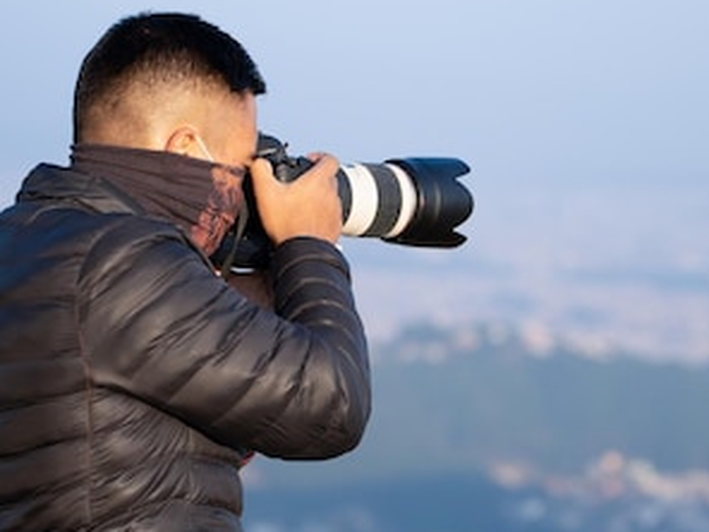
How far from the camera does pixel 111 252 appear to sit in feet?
6.28

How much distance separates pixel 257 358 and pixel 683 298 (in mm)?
63336

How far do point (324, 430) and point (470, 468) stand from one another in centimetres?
3351

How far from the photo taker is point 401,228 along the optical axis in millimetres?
2346

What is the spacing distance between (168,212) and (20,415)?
0.80ft

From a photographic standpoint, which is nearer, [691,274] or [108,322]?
[108,322]

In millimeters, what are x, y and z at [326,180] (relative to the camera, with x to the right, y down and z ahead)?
(-28, -86, 2136)

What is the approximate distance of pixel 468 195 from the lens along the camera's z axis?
2380 mm

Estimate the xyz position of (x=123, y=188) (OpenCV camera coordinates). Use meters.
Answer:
(-0.22, -0.07, 2.02)

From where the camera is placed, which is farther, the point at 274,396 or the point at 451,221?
the point at 451,221

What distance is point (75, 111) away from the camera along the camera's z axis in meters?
2.06

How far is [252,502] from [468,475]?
5128 mm

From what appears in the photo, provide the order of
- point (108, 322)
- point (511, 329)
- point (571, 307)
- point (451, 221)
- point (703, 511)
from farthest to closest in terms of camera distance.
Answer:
point (571, 307) → point (511, 329) → point (703, 511) → point (451, 221) → point (108, 322)

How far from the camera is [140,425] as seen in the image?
193 centimetres

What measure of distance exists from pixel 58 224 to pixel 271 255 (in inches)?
10.1

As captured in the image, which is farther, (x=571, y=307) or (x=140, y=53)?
(x=571, y=307)

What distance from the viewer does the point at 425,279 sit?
56855 mm

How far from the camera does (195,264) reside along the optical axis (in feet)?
6.36

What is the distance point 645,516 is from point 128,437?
3269 centimetres

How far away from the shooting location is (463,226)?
2.43 metres

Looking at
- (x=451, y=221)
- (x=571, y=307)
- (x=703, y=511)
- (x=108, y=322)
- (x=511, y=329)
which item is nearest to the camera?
(x=108, y=322)

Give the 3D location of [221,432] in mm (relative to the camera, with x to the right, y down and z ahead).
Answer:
(-121, 152, 1940)

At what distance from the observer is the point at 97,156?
6.62ft
